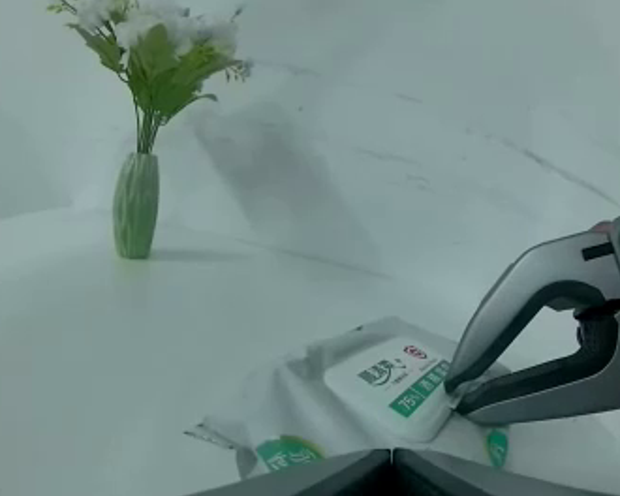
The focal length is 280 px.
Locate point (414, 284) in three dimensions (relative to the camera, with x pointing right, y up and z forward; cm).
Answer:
(20.3, -6.8, 53.0)

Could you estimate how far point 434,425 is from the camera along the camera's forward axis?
0.110 meters

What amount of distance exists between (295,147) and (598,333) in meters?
0.516

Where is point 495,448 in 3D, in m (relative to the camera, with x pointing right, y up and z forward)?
(0.090, -0.100, 0.099)

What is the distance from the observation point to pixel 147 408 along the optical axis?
14.9 centimetres

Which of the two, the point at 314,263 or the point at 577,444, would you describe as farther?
the point at 314,263

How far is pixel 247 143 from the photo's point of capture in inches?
21.14

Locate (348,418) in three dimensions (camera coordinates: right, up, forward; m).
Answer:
(0.015, -0.079, 0.117)

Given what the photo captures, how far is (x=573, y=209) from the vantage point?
450 mm

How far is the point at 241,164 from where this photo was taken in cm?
54.4

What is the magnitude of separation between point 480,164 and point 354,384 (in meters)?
0.508

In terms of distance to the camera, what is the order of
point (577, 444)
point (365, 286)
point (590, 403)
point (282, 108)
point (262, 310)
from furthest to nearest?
point (282, 108)
point (365, 286)
point (262, 310)
point (577, 444)
point (590, 403)

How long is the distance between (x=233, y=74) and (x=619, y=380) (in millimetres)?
523

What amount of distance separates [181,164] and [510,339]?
601mm

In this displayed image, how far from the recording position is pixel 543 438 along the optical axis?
143 mm

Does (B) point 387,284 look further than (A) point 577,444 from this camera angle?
Yes

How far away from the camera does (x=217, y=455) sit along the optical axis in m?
0.125

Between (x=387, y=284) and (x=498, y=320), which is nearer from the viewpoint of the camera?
(x=498, y=320)

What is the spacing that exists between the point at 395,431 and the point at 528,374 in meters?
0.076

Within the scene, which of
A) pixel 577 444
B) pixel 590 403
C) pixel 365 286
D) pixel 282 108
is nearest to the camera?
pixel 590 403

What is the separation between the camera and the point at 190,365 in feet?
0.643

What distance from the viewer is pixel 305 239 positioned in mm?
548

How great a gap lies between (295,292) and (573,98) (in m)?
0.667
